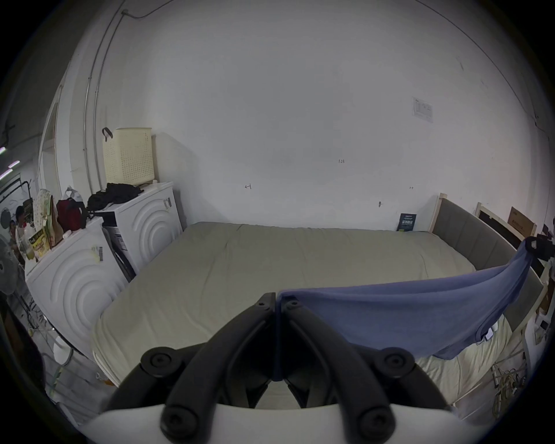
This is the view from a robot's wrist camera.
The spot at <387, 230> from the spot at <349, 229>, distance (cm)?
About 33.0 cm
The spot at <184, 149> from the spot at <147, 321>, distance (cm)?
About 118.4 cm
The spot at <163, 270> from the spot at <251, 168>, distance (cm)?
About 85.0 cm
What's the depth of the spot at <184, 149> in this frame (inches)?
About 42.4 in
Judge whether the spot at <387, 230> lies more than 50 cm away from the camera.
Yes
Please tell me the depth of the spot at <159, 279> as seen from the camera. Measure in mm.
About 633 mm
